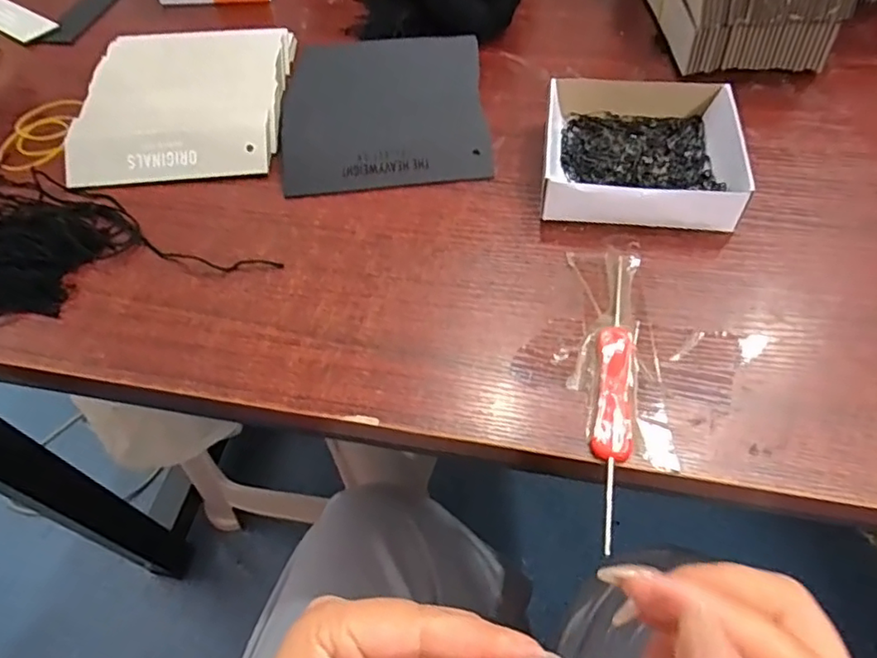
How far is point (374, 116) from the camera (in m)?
0.37
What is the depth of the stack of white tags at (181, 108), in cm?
39.6
